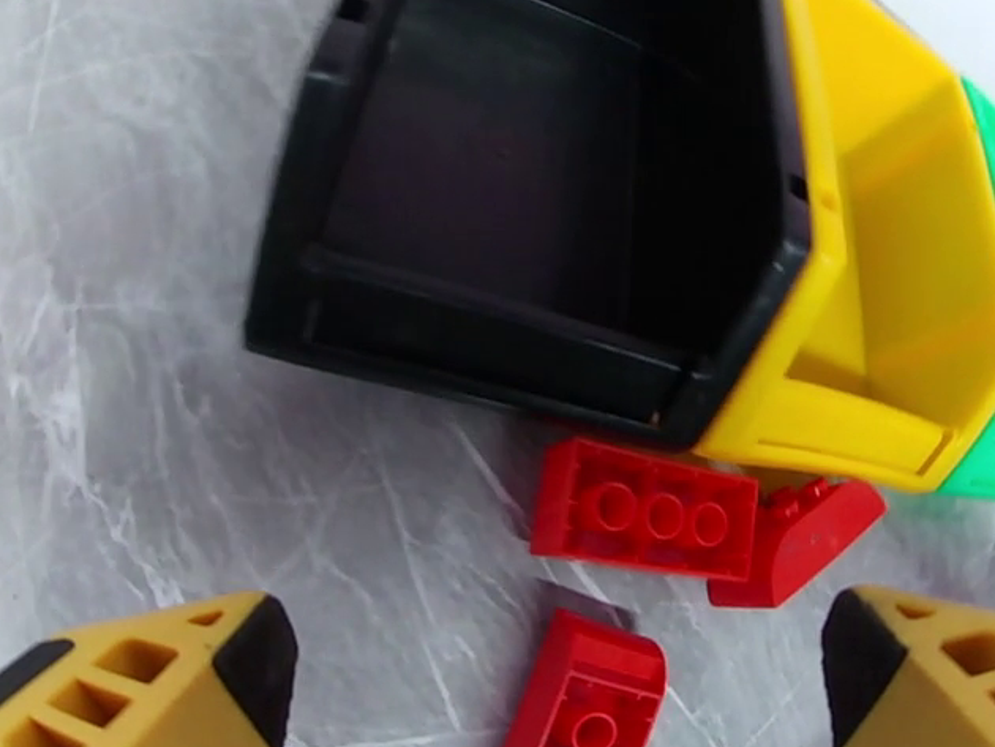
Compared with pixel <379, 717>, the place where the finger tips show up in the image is higher.
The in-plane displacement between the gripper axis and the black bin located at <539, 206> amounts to 0.9 cm left and 1.5 cm up.
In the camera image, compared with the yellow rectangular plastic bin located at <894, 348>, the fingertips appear lower.
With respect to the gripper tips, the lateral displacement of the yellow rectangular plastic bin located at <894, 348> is 13.5 cm right.
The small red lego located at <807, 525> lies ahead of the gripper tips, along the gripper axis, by 7.5 cm.
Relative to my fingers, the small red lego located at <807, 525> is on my right.
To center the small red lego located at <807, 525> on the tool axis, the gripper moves 7.2 cm right and 5.9 cm down.
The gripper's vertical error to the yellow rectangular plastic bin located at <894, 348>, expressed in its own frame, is 4.5 cm down.
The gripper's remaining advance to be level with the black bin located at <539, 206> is 14.6 cm.
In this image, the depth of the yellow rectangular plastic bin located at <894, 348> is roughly 24.8 cm.
